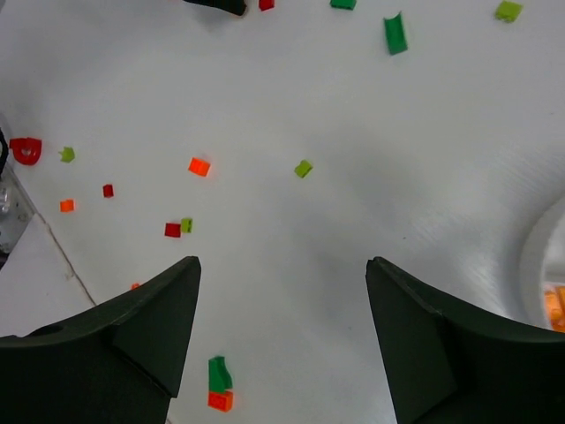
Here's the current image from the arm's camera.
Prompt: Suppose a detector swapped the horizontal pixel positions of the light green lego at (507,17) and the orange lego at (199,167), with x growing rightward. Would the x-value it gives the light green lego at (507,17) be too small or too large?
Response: too small

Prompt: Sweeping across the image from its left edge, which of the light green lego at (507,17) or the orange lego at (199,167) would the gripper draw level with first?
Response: the orange lego

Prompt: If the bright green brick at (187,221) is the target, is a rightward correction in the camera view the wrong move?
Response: yes

